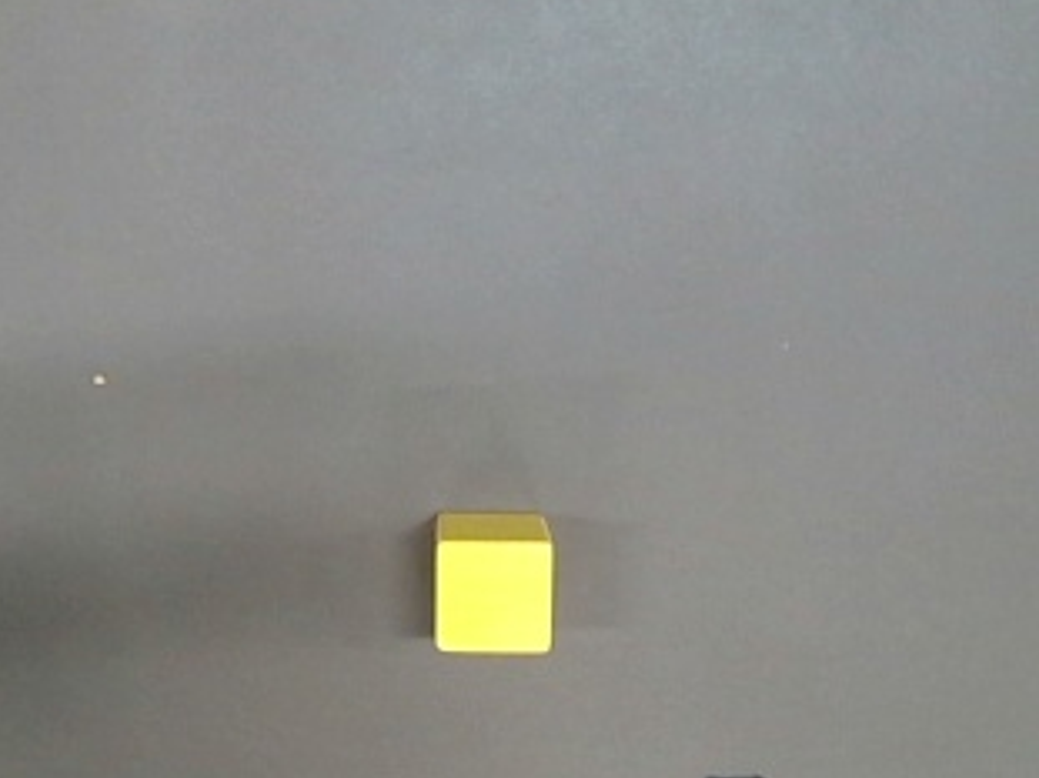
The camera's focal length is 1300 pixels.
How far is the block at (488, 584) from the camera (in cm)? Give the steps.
Actual size ≈ 5.1 cm
Endpoints: (432, 584), (556, 584)
Size in pixels = 556 - 432 = 124 px
Distance = focal length · actual size / size in pixels = 1300 · 5.1 / 124 = 53.5 cm
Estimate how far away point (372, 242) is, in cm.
57.4
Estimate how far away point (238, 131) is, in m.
0.569
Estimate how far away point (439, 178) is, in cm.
57.0
